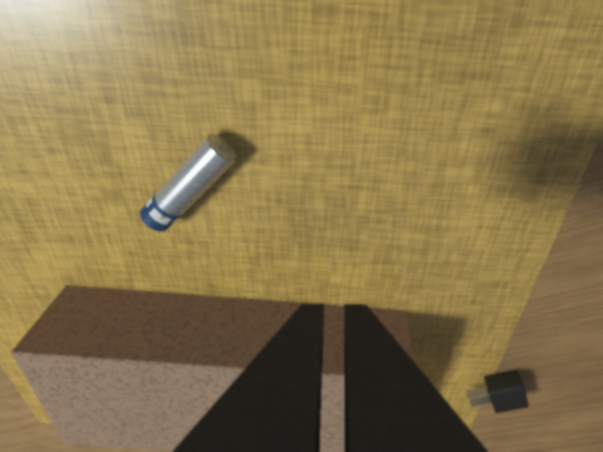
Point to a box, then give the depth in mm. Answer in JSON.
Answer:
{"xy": [163, 362], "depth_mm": 240}

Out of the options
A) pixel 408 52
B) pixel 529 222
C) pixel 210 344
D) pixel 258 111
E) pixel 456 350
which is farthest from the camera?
pixel 456 350

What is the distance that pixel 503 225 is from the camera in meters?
0.233

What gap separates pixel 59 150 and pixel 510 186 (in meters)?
0.251

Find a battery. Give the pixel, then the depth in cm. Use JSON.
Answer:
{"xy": [189, 182], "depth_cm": 21.4}

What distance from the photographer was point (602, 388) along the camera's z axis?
31.3cm

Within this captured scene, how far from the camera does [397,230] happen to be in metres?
0.241

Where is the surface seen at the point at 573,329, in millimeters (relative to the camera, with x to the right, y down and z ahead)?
(198, 76, 277)

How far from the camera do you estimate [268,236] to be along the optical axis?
25.3 cm

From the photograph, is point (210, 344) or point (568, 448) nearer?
point (210, 344)

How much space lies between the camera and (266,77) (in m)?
0.197

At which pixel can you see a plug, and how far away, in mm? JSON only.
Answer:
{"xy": [500, 392], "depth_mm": 298}

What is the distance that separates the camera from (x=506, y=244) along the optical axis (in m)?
0.240

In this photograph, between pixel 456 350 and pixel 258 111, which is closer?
pixel 258 111

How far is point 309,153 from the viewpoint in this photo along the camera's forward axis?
218 mm

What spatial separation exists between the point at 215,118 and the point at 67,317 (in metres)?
0.163

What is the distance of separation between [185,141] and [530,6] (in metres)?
0.178

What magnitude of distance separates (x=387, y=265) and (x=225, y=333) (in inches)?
4.42

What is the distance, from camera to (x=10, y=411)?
39.4cm

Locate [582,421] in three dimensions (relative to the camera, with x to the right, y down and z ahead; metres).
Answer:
(0.252, 0.175, 0.341)
